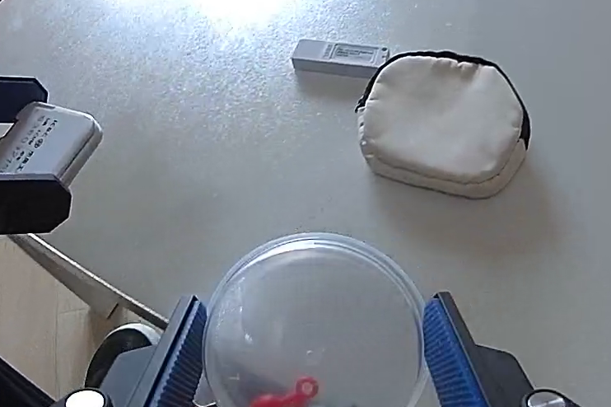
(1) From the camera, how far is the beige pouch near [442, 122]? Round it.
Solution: About 0.24 meters.
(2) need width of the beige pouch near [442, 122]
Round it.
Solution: About 0.09 meters.
